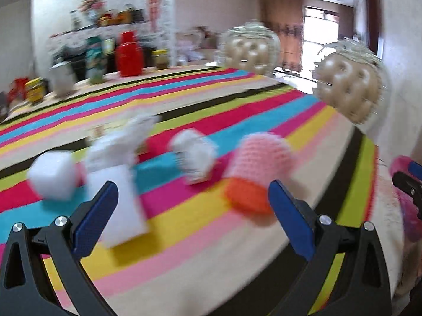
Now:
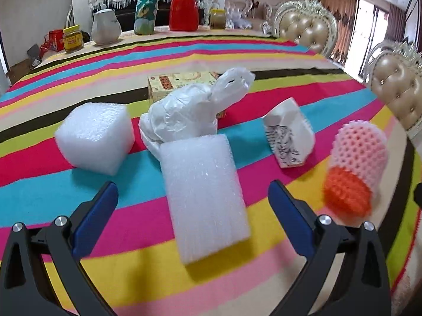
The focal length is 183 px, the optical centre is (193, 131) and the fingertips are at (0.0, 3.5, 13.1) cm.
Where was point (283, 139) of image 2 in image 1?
[184, 162]
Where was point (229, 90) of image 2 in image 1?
[135, 134]
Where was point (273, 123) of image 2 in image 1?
[177, 151]
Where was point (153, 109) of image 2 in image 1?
[87, 153]
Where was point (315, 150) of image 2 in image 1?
[226, 165]
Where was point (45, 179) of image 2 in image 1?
[22, 209]
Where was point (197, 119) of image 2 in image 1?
[111, 157]
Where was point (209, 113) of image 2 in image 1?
[121, 152]
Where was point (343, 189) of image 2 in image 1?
[240, 194]
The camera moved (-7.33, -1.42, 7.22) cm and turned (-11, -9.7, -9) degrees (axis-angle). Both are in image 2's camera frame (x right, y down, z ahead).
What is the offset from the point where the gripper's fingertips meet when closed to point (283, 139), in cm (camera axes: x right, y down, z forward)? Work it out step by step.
Match in image 1: (184, 162)
Lens distortion: too large to triangulate
Depth by eye ≈ 19.1 cm
Right of the camera ≈ 10.2 cm
Down from the camera ≈ 0.9 cm
From the fingertips = (right, down, depth) − fingertips = (10.2, 0.9, 19.1) − (0.0, 3.5, 13.1) = (10.2, -2.6, 6.0) cm
Is that point where the fingertips would close? no
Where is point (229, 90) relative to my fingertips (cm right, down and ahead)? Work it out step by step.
Match in image 1: (135, 134)
Lens distortion: too large to triangulate
Depth by eye ≈ 17.4 cm
Right of the camera = (x − centre x) × depth / focal length = (229 − 193) × 17.4 / 183 = 3.4 cm
Down from the camera = (y − centre y) × depth / focal length = (90 − 131) × 17.4 / 183 = -3.9 cm
From the fingertips = (right, down, depth) − fingertips = (3.4, -3.9, 17.4) − (0.0, 3.5, 13.1) = (3.4, -7.4, 4.3) cm
Is that point where the fingertips would close? no
